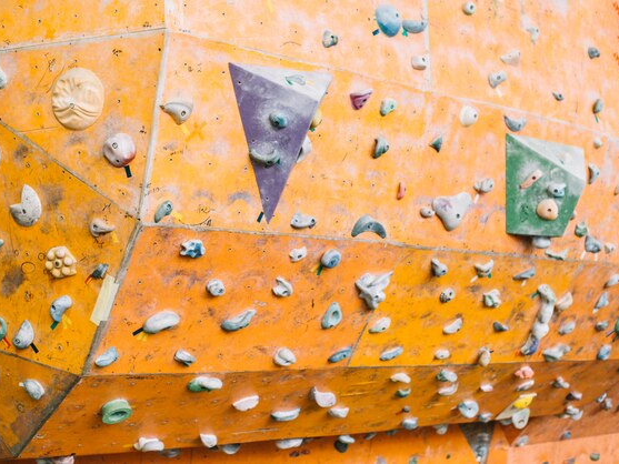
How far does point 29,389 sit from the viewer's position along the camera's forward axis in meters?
3.12

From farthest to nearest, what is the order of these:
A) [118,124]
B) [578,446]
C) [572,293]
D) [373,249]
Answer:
[578,446]
[572,293]
[373,249]
[118,124]

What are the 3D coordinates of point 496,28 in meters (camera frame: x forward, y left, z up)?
(3.67, -0.76, 0.83)

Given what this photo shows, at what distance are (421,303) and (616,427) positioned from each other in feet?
8.17

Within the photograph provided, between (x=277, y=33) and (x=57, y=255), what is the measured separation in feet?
3.41

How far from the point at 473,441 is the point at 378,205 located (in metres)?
2.29

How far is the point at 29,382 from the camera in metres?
3.12

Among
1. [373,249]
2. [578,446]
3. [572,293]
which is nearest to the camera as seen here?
[373,249]

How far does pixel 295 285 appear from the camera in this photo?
10.9 ft

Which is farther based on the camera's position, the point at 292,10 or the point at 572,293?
the point at 572,293

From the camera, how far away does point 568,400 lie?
490cm

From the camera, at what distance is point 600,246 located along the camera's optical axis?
410 cm

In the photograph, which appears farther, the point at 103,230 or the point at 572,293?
the point at 572,293

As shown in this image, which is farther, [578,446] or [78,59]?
[578,446]

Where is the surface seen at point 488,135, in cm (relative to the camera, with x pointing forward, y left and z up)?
(360, -71, 38)

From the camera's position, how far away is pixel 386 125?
3.31 meters

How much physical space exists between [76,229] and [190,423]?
1.06 meters

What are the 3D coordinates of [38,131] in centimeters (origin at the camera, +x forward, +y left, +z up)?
(292, 88, 33)

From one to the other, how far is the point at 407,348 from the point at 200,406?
917mm

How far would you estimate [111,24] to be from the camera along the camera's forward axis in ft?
9.45

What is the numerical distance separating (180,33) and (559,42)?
1.81 m

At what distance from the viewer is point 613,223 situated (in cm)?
413

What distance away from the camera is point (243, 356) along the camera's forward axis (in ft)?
11.1
